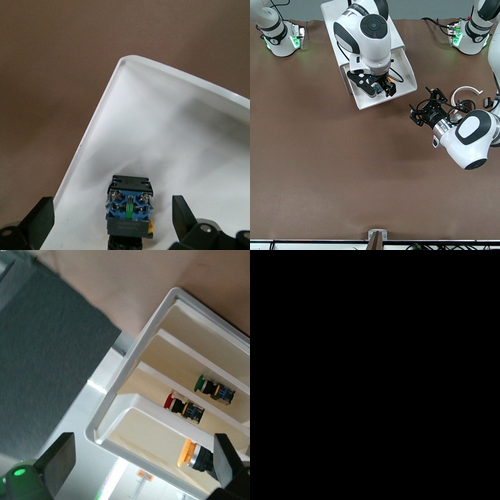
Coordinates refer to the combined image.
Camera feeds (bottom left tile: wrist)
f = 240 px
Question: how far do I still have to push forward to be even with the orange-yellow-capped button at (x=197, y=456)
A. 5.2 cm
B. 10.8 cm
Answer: B.

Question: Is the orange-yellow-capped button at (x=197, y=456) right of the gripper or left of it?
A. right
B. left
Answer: A.

